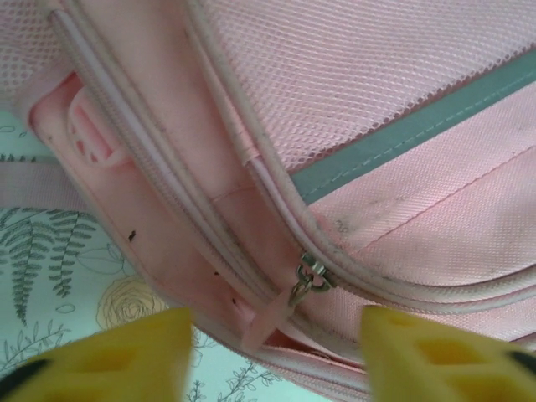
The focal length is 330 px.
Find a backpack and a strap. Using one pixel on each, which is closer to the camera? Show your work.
Backpack: pixel (296, 163), depth ≈ 9.2 cm
Strap: pixel (42, 186), depth ≈ 18.3 cm
Depths: 9.2 < 18.3
Closer to the camera: backpack
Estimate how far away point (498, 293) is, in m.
0.093
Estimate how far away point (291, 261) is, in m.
0.102
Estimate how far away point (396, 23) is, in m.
0.103
